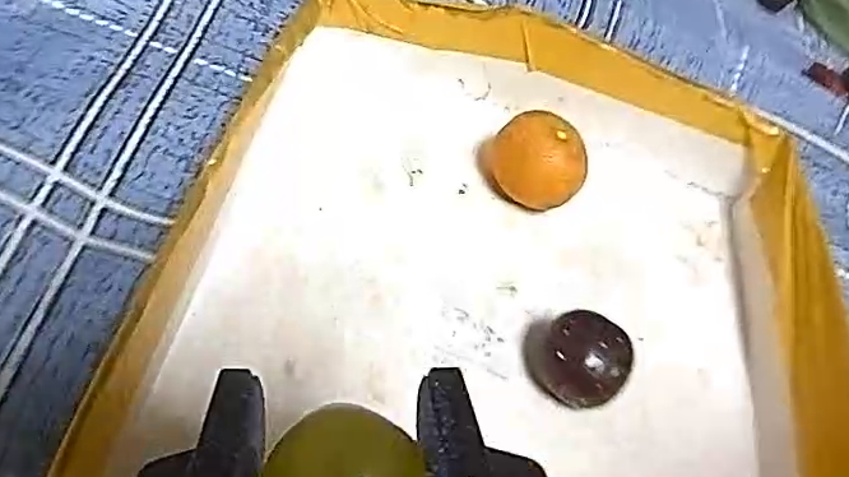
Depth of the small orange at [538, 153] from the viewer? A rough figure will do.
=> Roughly 9 inches
